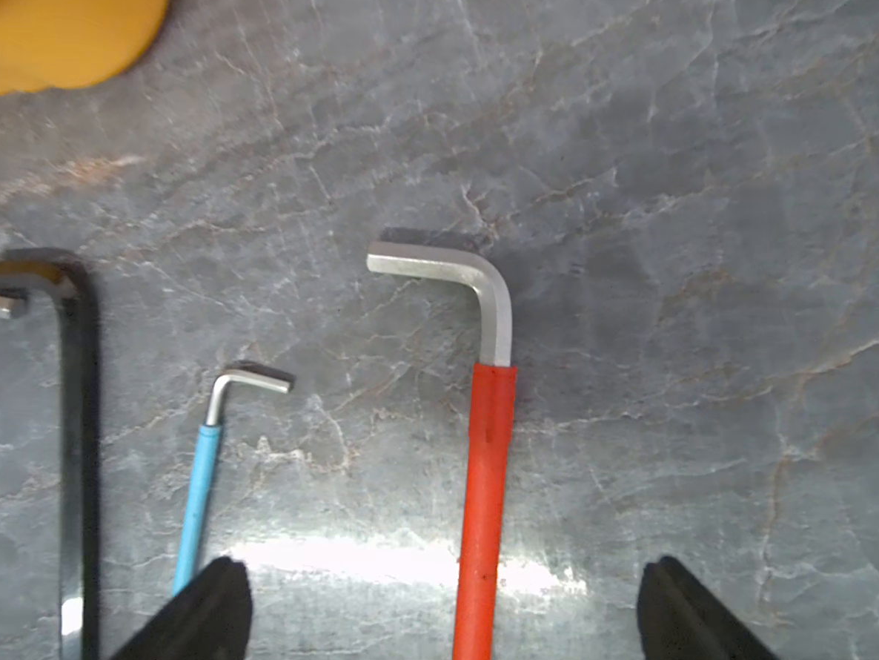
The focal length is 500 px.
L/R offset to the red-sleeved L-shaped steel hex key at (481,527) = Right by 0.6 inches.
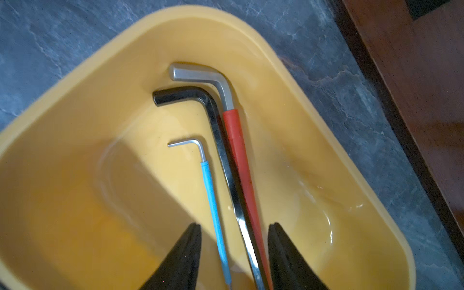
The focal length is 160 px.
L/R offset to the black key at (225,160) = Left by 0.2 inches.
